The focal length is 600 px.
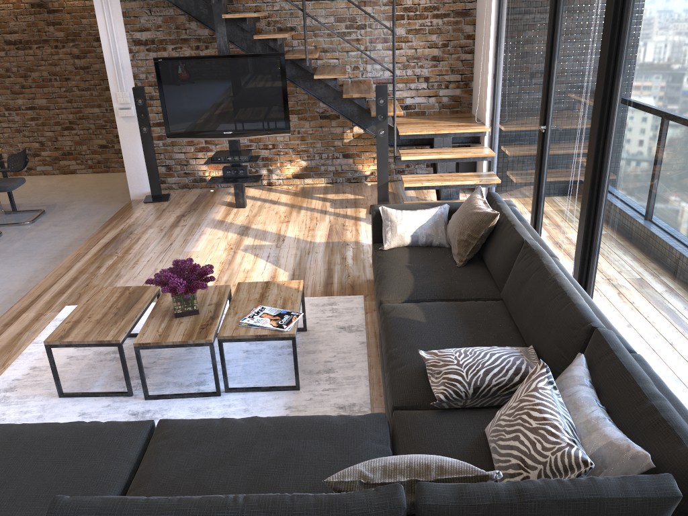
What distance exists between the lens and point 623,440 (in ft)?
5.85

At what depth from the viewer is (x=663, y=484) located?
1551mm

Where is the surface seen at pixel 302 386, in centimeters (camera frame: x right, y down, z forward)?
(-23, 64, 321)

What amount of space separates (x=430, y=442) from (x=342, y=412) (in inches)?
33.3

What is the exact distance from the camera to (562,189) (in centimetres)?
407

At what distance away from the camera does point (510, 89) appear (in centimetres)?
523

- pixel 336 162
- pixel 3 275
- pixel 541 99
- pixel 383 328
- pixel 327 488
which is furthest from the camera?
pixel 336 162

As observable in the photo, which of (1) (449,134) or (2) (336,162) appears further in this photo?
(2) (336,162)

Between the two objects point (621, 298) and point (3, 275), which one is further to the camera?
point (3, 275)

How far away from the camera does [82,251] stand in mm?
5494

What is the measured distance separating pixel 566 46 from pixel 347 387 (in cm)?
263

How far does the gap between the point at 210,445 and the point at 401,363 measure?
36.8 inches

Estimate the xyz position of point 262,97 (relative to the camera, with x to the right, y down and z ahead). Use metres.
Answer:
(-0.77, -1.59, 5.59)

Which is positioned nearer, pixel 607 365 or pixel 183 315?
pixel 607 365

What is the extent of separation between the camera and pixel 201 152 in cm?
675

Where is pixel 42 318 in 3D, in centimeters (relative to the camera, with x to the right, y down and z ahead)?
(-206, 35, 408)

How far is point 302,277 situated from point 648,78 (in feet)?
8.62

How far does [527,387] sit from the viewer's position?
205 centimetres

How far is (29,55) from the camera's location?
8.01 meters

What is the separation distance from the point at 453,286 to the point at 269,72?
122 inches

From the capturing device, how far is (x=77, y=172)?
28.4ft

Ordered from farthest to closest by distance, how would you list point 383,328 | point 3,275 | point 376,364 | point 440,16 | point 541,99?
point 440,16
point 3,275
point 541,99
point 376,364
point 383,328

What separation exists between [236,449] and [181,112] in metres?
4.22
